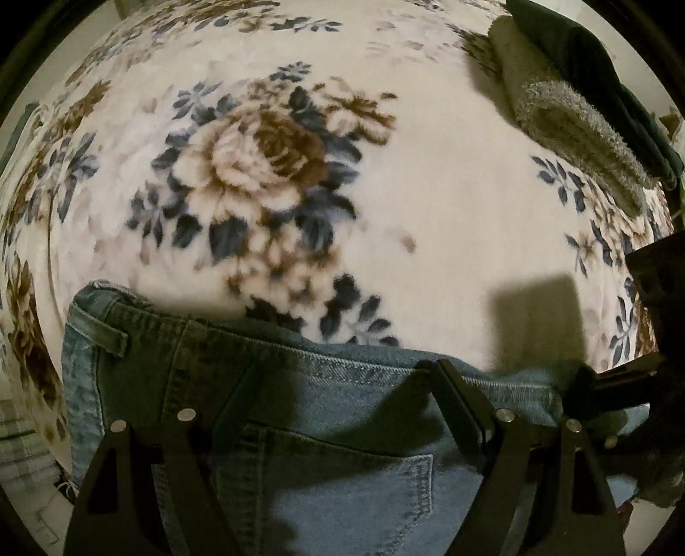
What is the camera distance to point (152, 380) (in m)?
0.113

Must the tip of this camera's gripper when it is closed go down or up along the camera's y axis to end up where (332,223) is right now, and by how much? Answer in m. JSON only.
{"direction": "up", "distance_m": 0.074}

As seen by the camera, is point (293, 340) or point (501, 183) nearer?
point (293, 340)

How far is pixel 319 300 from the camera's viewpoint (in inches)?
5.66

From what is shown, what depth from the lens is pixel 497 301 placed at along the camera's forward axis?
0.501 ft

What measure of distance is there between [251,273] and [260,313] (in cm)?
2.4

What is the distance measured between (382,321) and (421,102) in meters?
0.190

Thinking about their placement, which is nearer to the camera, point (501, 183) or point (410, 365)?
point (410, 365)

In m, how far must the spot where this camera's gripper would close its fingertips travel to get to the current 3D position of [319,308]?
0.030

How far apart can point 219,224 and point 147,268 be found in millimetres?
59

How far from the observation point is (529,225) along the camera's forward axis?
16.8 cm

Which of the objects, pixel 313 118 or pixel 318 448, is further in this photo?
pixel 313 118

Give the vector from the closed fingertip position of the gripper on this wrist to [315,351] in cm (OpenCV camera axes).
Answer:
(-1.5, -0.2, 0.0)

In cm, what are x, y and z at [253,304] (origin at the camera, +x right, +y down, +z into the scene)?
(-5.1, 0.9, 14.0)

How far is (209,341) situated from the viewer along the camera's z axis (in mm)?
125

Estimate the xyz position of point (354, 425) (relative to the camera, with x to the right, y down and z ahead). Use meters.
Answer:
(0.005, 0.072, 0.124)

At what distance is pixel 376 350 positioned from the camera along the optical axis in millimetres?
137

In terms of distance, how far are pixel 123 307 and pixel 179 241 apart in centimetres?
5.9

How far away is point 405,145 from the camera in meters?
0.169

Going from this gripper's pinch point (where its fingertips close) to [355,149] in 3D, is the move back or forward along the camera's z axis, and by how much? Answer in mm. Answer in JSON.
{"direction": "forward", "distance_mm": 34}

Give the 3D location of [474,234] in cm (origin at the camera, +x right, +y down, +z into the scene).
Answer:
(8.8, -3.7, 16.0)

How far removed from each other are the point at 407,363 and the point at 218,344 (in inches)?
3.98

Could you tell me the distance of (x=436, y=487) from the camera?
11.9cm

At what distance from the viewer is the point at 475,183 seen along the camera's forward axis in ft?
0.555

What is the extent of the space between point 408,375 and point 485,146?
19.7 centimetres
